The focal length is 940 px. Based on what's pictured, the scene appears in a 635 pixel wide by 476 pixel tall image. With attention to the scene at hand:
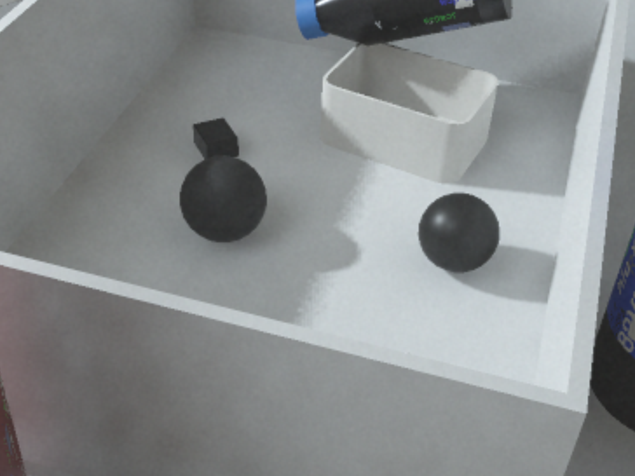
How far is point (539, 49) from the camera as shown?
0.649 metres

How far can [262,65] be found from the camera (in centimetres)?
67.4

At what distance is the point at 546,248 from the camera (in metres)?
0.534

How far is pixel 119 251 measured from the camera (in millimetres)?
515

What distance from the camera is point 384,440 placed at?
0.330 m

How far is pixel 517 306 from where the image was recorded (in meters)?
0.498

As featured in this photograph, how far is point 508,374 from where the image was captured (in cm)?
46.1
